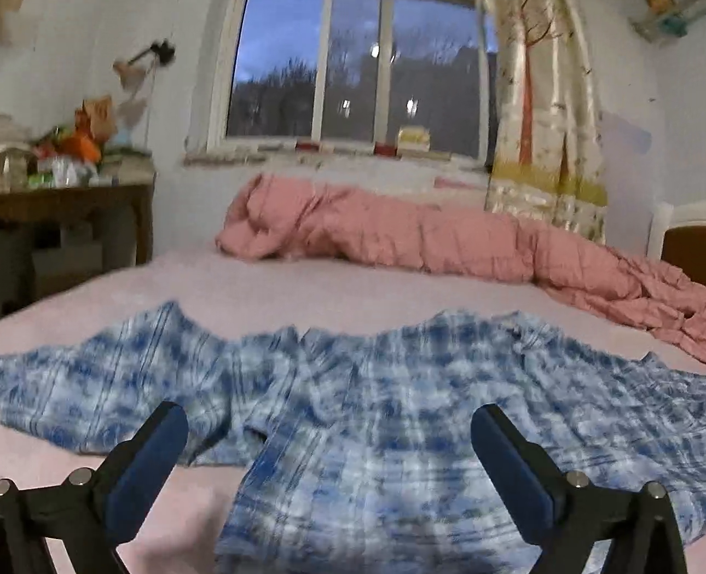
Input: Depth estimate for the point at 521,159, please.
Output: About 1070 mm
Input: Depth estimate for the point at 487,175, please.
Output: About 1205 mm
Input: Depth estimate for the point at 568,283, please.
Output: About 839 mm
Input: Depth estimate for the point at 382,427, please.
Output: About 264 mm
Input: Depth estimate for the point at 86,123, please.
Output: About 969 mm
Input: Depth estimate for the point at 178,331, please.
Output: About 300 mm
